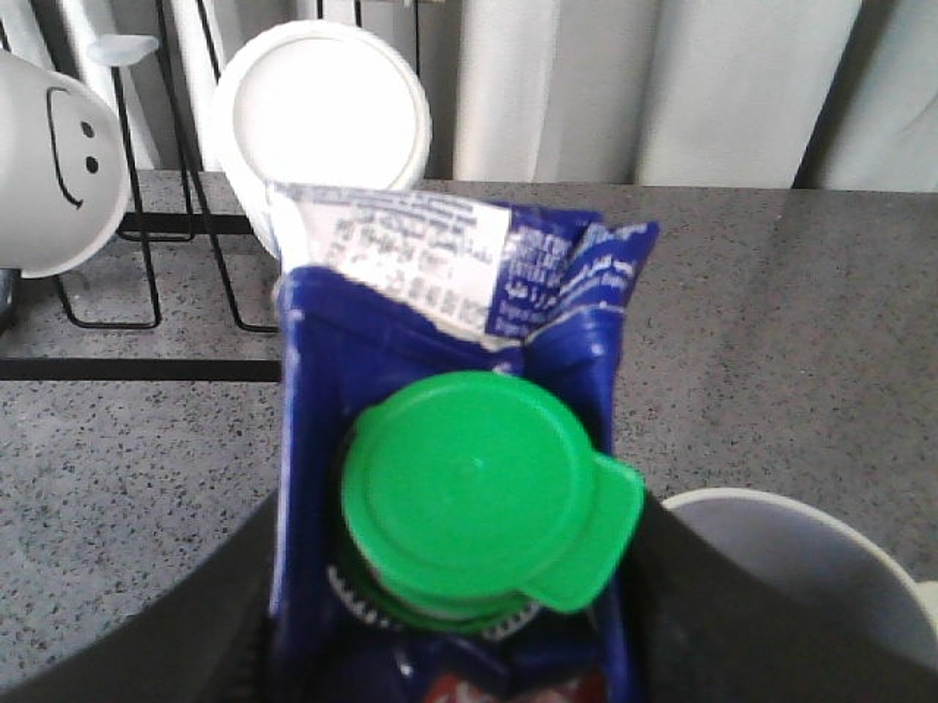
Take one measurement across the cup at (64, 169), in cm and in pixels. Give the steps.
Physical span ≈ 8.2 cm
Edges: (64, 76), (64, 271)
Span in the image = 271 - 76 = 195 px
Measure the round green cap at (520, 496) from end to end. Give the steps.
Physical span ≈ 3.3 cm
Edges: (342, 496), (642, 496)
Span in the image = 642 - 342 = 300 px
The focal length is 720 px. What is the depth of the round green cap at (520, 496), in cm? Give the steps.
Distance from the camera = focal length * physical span / span in the image = 720 * 3.3 / 300 = 7.9 cm
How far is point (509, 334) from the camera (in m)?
0.093
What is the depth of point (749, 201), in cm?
50.4
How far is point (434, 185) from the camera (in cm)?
52.1
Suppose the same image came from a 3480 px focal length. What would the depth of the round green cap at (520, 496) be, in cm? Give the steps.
Distance from the camera = focal length * physical span / span in the image = 3480 * 3.3 / 300 = 38.3 cm
